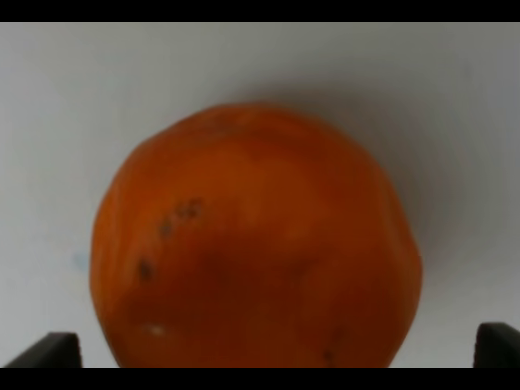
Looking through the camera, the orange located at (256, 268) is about 4 inches away.
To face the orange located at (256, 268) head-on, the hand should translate 0 inches to the left and 1 inch up.
